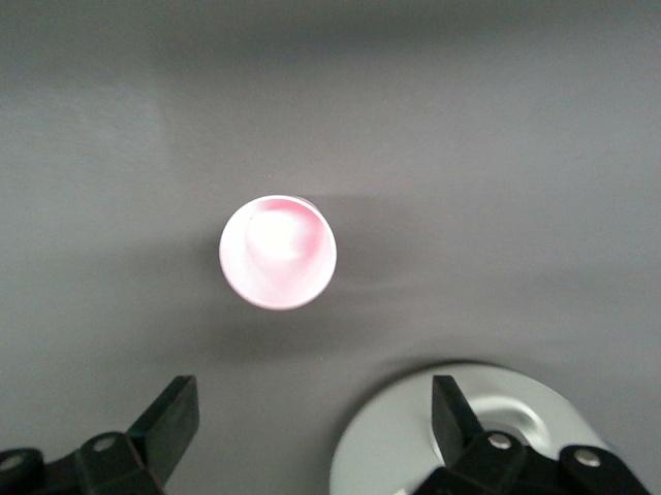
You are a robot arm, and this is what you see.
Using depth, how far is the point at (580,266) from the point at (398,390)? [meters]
Around 0.195 m
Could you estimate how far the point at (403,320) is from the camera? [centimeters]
Around 36.2 cm
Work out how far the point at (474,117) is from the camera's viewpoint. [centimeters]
Around 32.1 cm
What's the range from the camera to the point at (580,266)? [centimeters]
Around 35.1 cm
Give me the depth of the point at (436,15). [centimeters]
Around 30.4 cm
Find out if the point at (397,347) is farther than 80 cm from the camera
No
